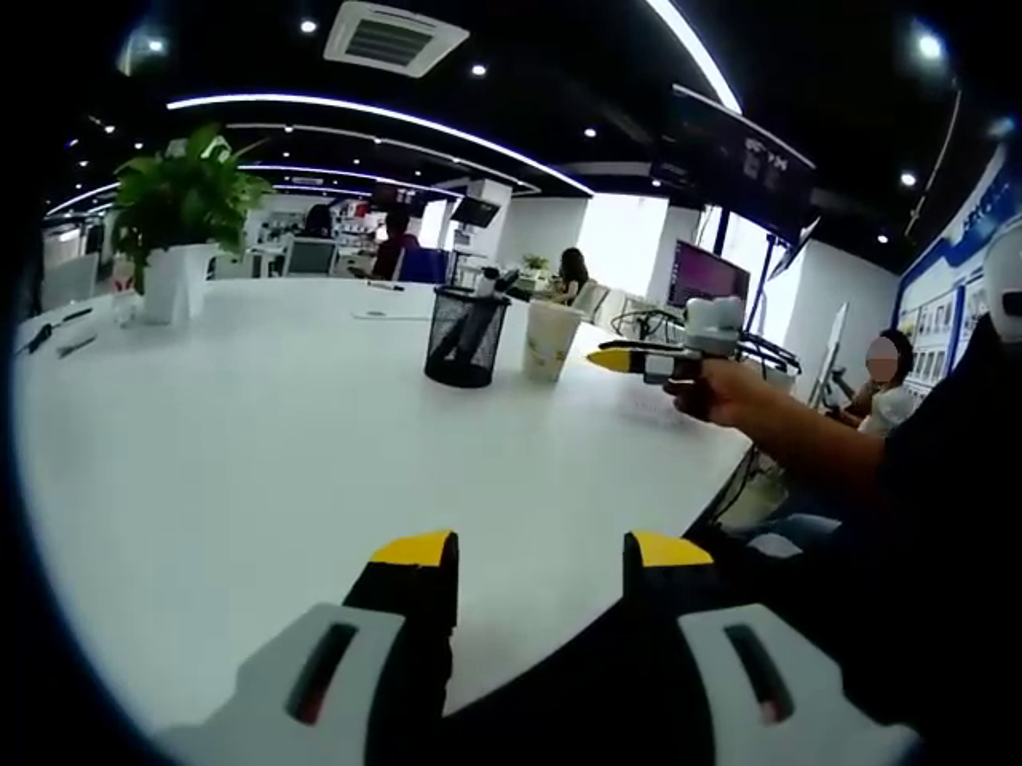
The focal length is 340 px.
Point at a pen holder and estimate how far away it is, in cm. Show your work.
Position in the image: (467, 326)
Endpoints: (454, 385), (472, 295)
Apparent span = sqrt((472 - 454)**2 + (385 - 295)**2) = 92 px
True span ~ 9.7 cm
Distance = focal length * true span / apparent span = 340 * 9.7 / 92 = 35.8 cm
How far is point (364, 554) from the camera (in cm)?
13.7
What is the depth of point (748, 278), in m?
0.989
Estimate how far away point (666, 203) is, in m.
4.538
